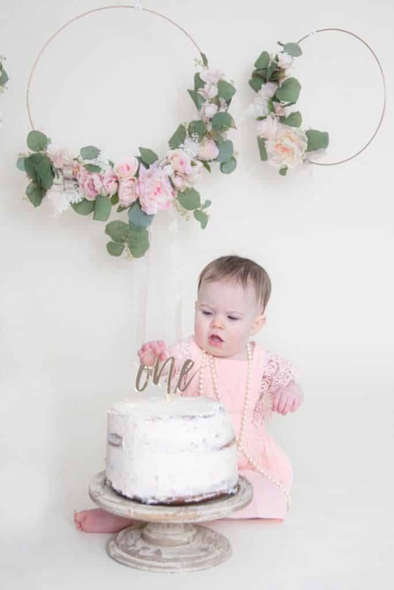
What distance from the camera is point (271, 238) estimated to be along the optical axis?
10.5 feet

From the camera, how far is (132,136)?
311 centimetres

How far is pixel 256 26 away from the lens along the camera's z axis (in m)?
3.15

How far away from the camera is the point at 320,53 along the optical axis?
3182 mm

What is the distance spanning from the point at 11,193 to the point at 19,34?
60cm

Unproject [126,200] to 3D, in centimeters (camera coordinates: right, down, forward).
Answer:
(-24, -32, 280)

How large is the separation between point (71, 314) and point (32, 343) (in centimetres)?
19

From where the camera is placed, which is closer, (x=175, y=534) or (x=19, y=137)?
(x=175, y=534)

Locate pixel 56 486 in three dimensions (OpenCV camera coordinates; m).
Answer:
(-0.43, 0.58, 2.48)

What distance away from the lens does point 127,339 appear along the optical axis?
3.14 m

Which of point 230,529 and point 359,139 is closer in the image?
point 230,529

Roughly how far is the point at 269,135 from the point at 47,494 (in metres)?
1.45

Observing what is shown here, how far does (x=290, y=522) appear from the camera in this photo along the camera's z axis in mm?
2201

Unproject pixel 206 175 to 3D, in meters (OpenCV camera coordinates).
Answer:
(0.04, -0.46, 3.16)

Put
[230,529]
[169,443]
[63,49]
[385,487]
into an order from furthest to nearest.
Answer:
[63,49] > [385,487] > [230,529] > [169,443]

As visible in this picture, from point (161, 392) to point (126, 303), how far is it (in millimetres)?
382

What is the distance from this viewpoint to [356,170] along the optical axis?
3240 millimetres

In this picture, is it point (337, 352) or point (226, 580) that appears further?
point (337, 352)

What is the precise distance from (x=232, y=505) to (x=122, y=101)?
1.82 meters

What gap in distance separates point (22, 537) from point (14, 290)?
1249 millimetres

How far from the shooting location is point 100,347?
315 cm

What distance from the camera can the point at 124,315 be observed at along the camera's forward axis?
314cm

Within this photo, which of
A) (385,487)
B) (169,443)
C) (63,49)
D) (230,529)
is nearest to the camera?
(169,443)
